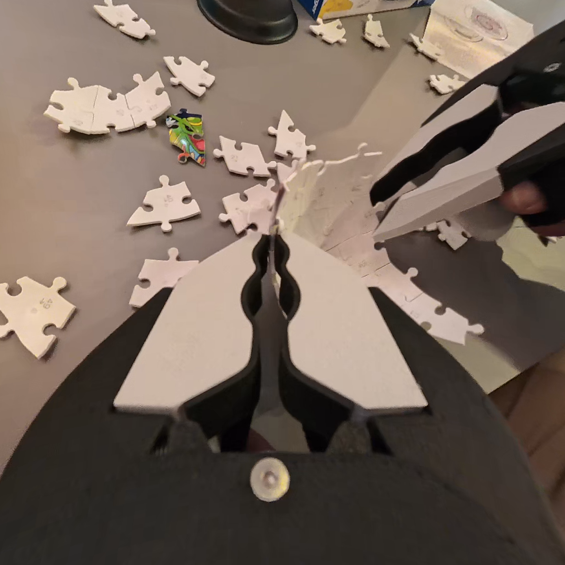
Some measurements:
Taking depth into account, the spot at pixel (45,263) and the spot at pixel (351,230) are 167 millimeters apart.
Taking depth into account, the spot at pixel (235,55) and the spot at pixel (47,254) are 206 millimeters apart.
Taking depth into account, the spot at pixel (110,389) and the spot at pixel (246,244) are 63 millimeters apart.
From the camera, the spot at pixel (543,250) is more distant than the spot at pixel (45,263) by 110 millimeters.
